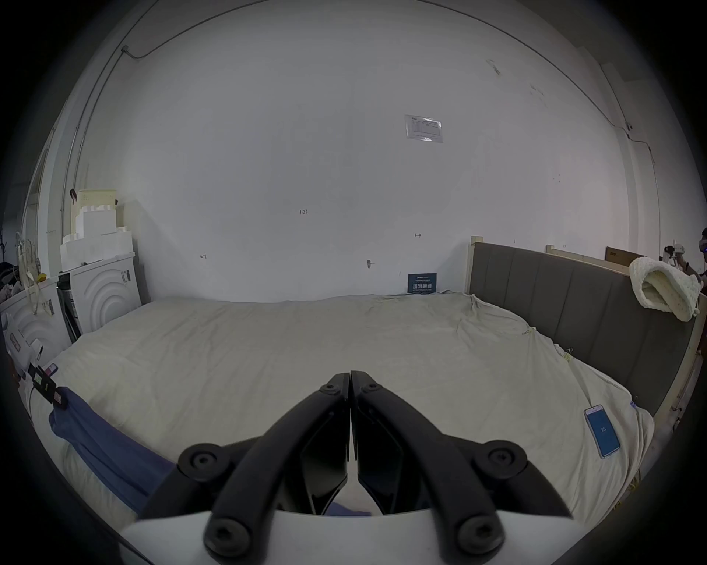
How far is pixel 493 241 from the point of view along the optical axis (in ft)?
3.67

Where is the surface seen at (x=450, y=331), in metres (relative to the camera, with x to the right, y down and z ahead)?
(0.333, 0.169, 0.662)

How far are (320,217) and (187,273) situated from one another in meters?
0.91

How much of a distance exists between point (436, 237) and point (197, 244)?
4.556ft

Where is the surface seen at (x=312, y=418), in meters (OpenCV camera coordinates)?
(-0.015, 0.049, 0.064)

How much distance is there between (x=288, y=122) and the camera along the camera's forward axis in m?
0.88

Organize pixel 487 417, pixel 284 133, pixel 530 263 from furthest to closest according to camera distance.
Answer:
pixel 284 133
pixel 530 263
pixel 487 417

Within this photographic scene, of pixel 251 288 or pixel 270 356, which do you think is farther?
pixel 251 288

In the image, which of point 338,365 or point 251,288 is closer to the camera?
point 338,365

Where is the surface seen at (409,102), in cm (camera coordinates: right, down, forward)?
(32.1, -104.2, 88.3)

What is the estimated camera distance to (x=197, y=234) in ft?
3.25

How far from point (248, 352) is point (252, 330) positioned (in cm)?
16.3

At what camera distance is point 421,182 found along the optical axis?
1.02 metres

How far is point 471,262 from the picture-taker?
3.460 ft

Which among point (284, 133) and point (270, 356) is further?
point (284, 133)

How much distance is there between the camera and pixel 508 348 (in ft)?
1.68

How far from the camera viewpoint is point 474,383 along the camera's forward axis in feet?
1.37

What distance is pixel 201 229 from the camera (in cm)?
98.5

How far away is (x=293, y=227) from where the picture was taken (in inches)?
40.59

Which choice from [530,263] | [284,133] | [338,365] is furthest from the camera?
[284,133]

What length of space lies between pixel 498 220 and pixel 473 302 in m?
0.64

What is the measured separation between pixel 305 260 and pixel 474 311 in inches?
33.47

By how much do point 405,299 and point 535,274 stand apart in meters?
0.60
